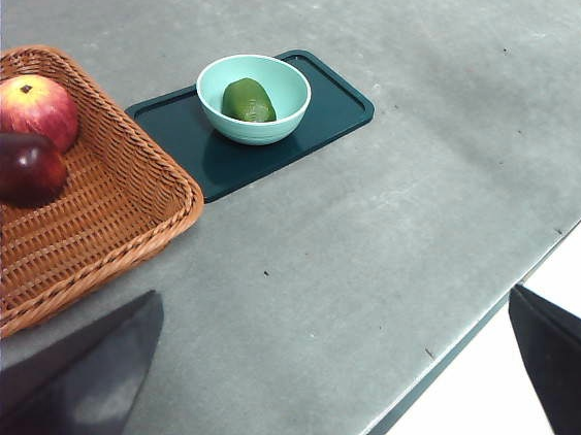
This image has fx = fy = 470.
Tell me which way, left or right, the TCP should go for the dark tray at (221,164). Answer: left
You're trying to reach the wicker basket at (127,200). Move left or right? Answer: left
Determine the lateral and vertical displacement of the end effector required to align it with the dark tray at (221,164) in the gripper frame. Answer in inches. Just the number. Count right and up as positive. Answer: [-5.0, -3.2]
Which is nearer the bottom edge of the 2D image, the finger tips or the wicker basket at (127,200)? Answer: the finger tips
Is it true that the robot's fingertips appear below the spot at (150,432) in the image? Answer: no
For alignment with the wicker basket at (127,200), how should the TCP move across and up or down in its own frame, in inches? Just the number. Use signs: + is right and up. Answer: [-7.9, -3.8]
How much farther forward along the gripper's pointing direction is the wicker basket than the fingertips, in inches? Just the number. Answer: 12.2
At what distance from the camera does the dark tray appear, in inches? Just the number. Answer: 19.8
